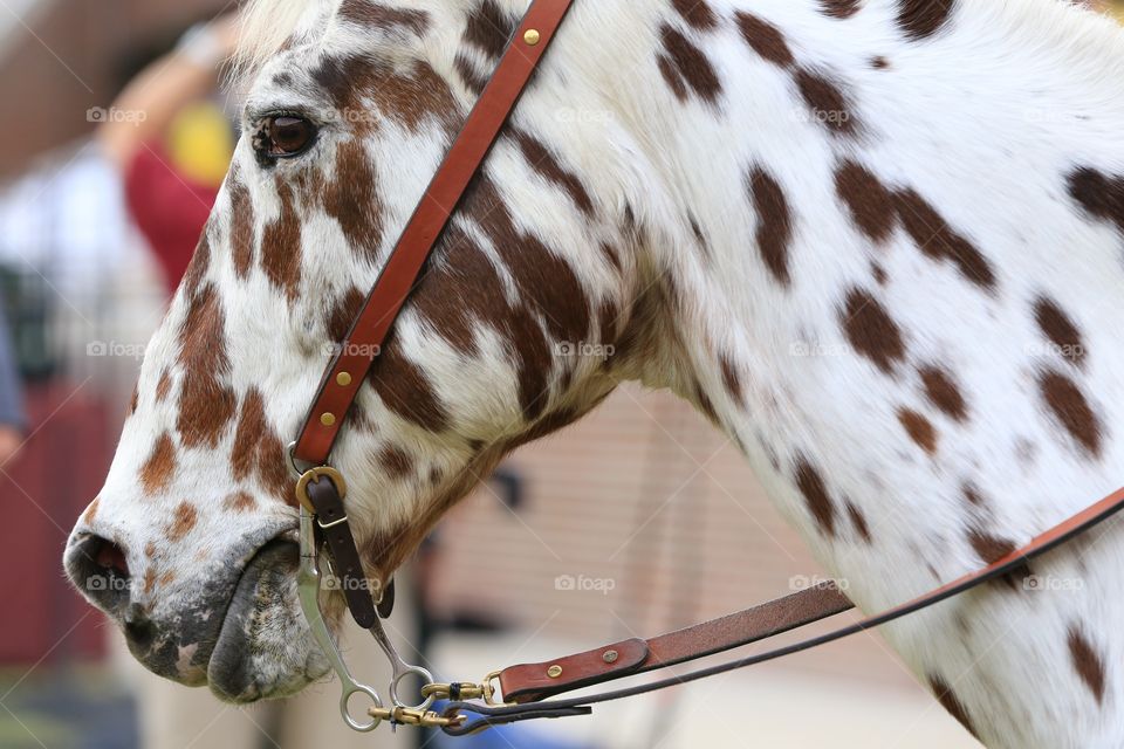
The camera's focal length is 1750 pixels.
The camera's distance to the stitched leather strap seen at <674, 645> comes out to 124.0 cm.
In this image, the depth of the surface at <966, 221> is roughly 112.2 cm.
The depth of the surface at <739, 307> is 116.4 cm.
